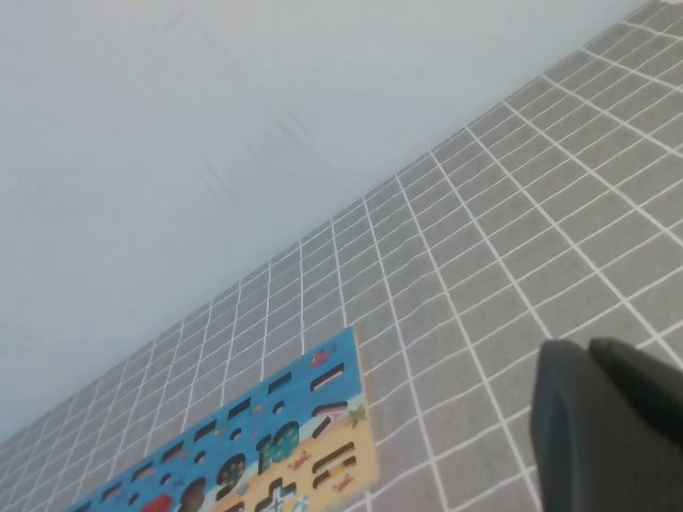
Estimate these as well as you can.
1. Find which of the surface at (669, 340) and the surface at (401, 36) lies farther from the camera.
The surface at (401, 36).
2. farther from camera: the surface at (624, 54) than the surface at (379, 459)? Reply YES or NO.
YES.
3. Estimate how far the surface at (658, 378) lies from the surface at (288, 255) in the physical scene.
0.693 meters.
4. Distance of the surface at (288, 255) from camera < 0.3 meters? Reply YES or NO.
NO.
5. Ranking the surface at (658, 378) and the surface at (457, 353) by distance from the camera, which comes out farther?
The surface at (457, 353).
